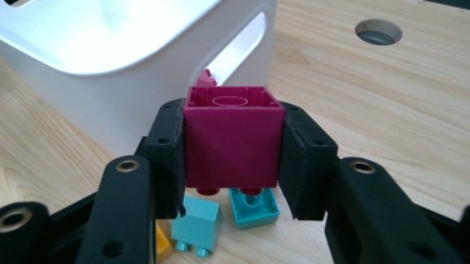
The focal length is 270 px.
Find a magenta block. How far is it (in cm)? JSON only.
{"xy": [233, 143], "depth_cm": 9.4}
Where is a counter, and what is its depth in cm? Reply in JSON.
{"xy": [379, 119], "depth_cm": 24.9}
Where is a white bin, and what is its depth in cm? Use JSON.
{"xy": [111, 44], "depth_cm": 36.1}
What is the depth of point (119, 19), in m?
0.377
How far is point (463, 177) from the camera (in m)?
0.211
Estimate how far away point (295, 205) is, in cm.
8.0
